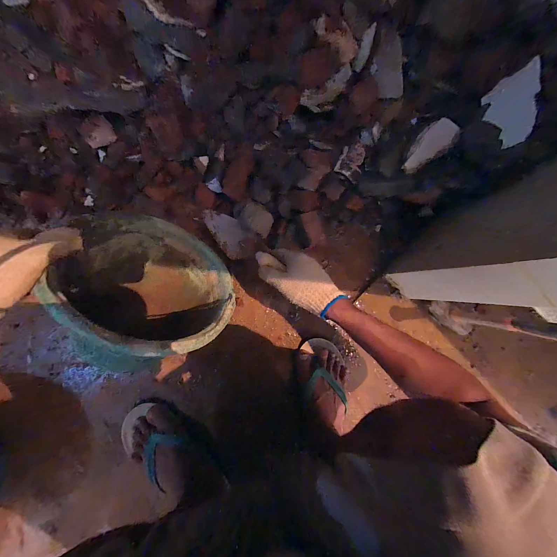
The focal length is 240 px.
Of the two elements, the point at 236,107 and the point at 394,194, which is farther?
the point at 394,194

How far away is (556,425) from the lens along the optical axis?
62.8cm

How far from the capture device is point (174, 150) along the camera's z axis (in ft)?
1.566

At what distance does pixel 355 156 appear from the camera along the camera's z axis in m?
0.540

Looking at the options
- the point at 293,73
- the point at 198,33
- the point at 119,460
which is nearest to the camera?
the point at 198,33

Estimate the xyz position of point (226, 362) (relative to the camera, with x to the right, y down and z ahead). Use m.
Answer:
(-0.121, 0.193, 0.558)

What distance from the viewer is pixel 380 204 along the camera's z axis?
22.90 inches

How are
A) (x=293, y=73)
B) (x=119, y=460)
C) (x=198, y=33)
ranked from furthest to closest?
(x=119, y=460)
(x=293, y=73)
(x=198, y=33)

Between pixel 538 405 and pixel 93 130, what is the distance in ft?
4.005

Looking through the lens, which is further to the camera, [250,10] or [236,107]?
[236,107]

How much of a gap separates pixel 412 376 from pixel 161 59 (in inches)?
24.95

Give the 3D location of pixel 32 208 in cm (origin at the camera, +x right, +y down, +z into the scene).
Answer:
(-48.9, -13.8, 47.4)

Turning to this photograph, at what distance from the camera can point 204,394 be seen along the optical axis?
524mm

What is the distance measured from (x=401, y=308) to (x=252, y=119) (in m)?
0.549

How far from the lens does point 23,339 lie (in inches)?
18.71

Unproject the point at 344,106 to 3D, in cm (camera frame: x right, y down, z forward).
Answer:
(13.2, -34.2, 47.7)

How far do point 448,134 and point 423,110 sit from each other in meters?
0.067

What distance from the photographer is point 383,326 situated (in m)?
0.385

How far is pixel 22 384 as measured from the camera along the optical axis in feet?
1.581

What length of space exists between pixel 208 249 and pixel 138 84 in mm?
299

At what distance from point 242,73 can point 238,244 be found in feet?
0.989

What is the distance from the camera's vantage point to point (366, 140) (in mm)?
521

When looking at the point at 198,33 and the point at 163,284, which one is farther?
the point at 163,284
